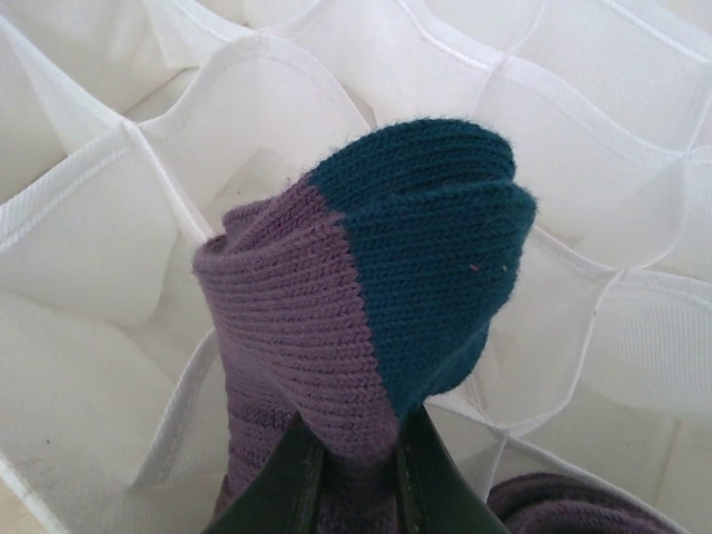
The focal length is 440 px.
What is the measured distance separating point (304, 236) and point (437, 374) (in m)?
0.031

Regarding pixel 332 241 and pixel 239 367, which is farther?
pixel 239 367

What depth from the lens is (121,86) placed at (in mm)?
244

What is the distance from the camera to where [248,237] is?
73 millimetres

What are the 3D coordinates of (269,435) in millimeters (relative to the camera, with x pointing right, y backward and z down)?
(-17, -86, 34)

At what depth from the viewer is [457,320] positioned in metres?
0.065

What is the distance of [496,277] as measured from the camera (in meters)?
0.065

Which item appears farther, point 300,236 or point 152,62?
point 152,62

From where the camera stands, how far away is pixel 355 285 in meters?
0.062

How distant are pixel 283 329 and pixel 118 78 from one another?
0.237 metres

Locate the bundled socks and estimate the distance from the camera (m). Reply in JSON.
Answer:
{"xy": [367, 312], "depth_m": 0.062}

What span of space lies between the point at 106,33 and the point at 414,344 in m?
0.255

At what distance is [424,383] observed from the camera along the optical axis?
6.9cm

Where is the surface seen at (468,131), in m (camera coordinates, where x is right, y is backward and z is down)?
(0.017, -0.065, -0.020)

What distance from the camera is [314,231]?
0.063m

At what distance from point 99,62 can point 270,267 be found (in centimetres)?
23.2

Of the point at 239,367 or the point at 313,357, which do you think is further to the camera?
the point at 239,367

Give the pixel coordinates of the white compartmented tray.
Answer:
(100, 223)

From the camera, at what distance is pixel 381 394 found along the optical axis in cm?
6.5
